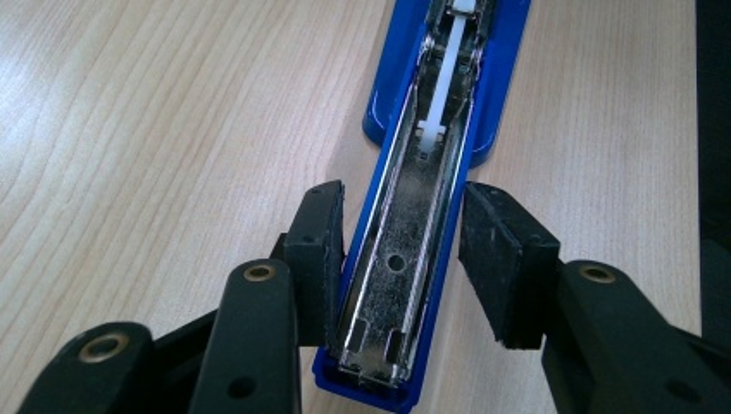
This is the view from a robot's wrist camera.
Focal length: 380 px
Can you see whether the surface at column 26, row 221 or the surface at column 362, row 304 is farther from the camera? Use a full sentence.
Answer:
Between the surface at column 26, row 221 and the surface at column 362, row 304, the more distant from the lens is the surface at column 26, row 221.
